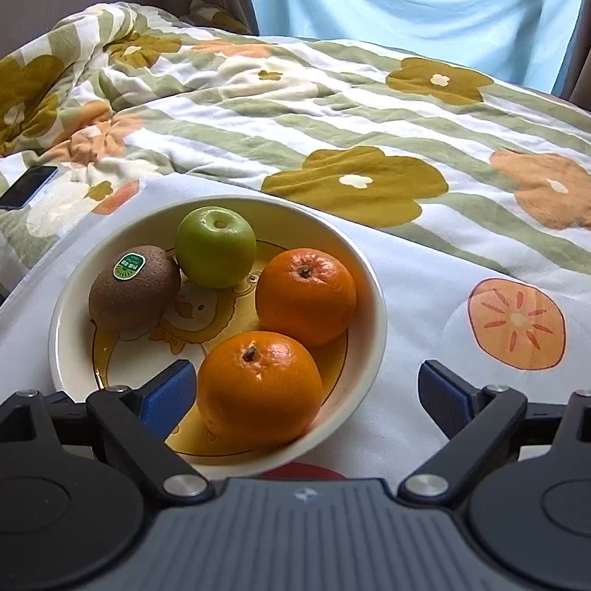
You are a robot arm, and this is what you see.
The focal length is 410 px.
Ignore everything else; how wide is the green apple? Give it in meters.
approx. 0.051 m

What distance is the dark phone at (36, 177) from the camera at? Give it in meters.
approx. 0.695 m

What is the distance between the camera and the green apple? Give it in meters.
approx. 0.244 m

